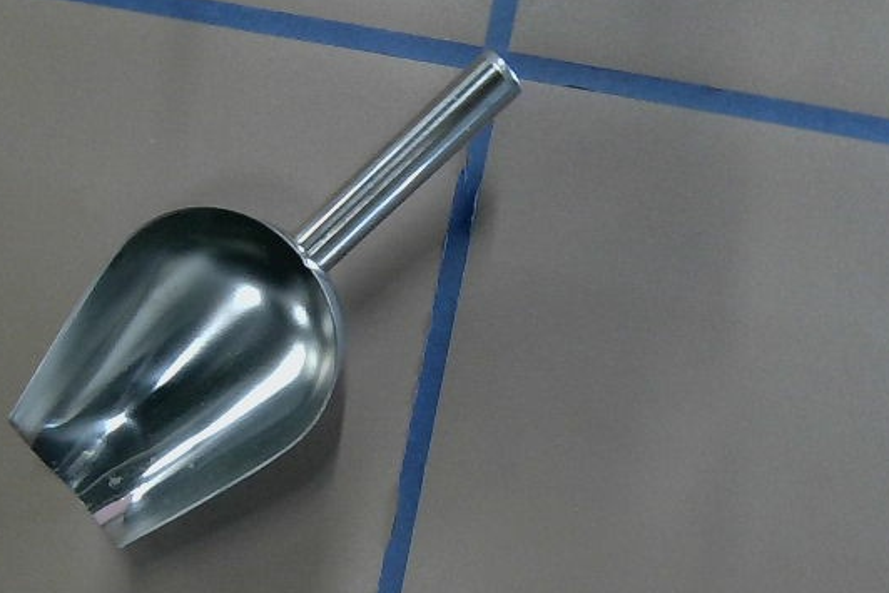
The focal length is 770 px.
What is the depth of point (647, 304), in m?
0.316
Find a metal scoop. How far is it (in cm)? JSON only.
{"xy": [189, 376], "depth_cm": 30.0}
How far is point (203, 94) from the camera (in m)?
0.320
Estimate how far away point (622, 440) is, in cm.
31.9
